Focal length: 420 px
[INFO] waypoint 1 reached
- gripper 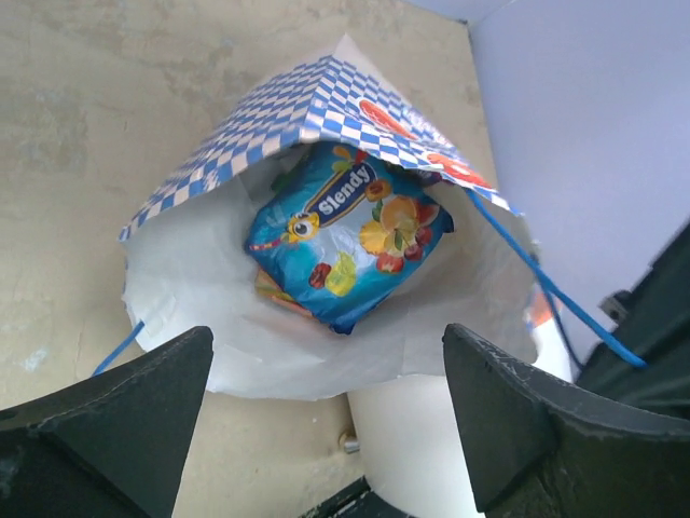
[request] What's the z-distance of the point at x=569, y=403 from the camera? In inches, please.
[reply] roughly 3.1 inches
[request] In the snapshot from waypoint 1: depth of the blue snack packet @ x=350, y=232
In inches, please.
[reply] roughly 15.7 inches
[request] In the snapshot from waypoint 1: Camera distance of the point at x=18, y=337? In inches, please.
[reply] roughly 13.3 inches
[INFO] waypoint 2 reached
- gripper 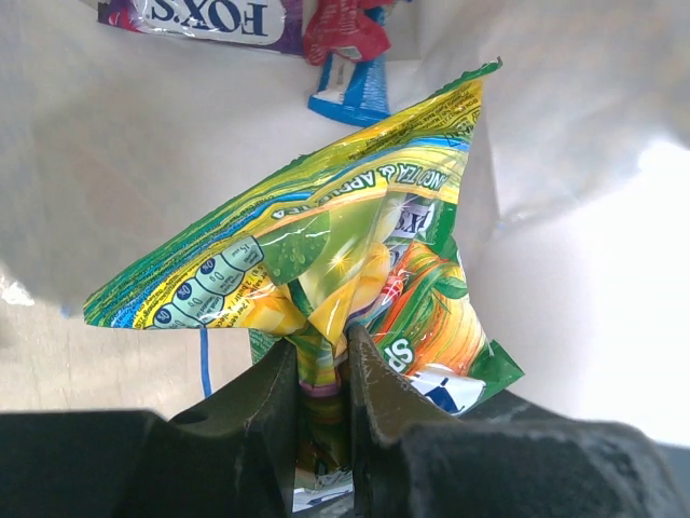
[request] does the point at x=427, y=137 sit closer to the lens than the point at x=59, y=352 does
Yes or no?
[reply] yes
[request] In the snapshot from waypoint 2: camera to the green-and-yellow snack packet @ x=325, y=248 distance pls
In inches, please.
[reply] roughly 4.2 inches
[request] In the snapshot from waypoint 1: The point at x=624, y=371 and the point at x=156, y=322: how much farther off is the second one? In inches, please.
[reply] roughly 6.9 inches
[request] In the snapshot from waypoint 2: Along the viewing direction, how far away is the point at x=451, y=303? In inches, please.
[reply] roughly 6.7 inches
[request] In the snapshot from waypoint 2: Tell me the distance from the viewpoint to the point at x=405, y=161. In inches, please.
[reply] roughly 4.6 inches
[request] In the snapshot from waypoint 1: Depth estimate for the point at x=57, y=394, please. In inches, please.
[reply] roughly 3.4 inches
